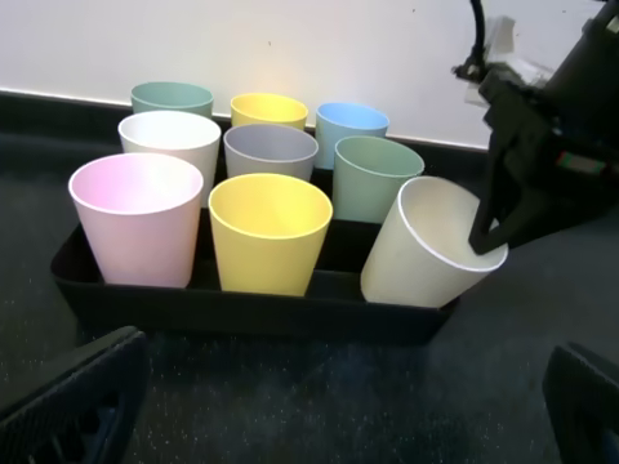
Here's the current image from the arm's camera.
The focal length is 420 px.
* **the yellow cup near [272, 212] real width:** 7 centimeters
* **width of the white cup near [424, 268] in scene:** 7 centimeters
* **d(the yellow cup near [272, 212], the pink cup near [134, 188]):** 9 centimeters
